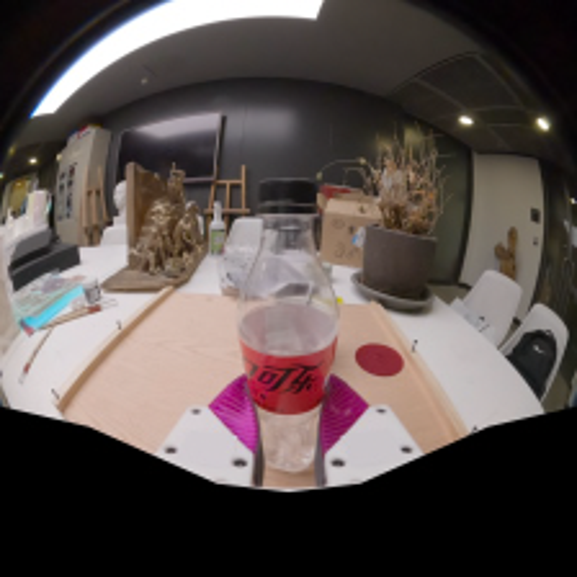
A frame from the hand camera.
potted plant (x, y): (400, 238)
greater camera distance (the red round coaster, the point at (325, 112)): The point at (325, 112).
